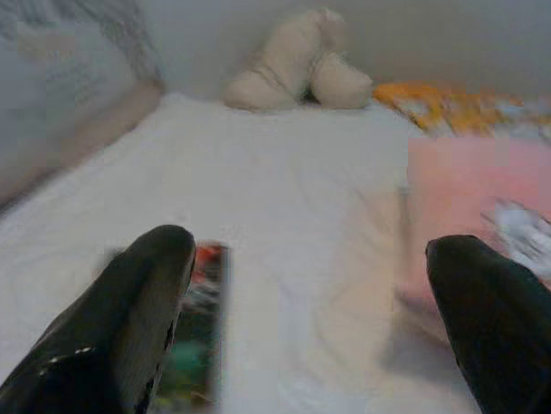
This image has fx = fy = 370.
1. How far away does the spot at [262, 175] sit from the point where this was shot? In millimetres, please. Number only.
665
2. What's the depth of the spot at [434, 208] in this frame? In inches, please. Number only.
14.7
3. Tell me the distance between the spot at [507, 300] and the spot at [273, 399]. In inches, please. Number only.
10.2
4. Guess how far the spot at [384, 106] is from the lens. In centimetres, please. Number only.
115.2
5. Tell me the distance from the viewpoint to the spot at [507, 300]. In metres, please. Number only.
0.069
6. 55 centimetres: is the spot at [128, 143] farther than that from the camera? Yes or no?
yes
